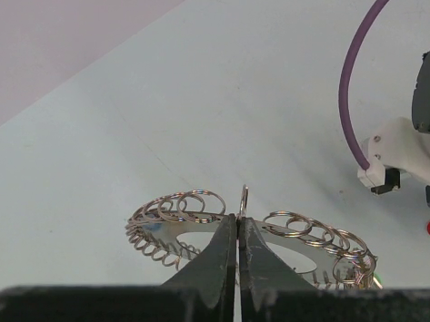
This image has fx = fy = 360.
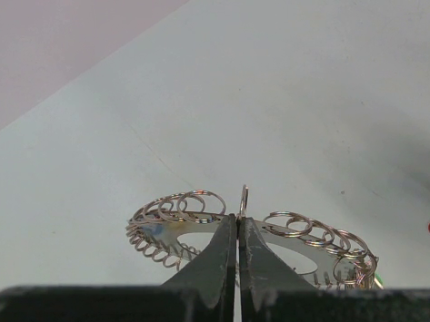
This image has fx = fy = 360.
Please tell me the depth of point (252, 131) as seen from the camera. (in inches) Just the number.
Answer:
19.5
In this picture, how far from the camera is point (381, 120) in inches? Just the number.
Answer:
17.7
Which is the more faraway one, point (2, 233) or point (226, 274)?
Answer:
point (2, 233)
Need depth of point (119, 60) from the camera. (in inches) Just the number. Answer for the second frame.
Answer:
25.0
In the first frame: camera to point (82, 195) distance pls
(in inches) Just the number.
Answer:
20.3
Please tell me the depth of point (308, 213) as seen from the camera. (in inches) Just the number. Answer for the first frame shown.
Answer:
16.4
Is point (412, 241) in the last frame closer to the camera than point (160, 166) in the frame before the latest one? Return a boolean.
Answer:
True
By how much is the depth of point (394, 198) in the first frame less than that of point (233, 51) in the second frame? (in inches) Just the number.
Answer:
7.2
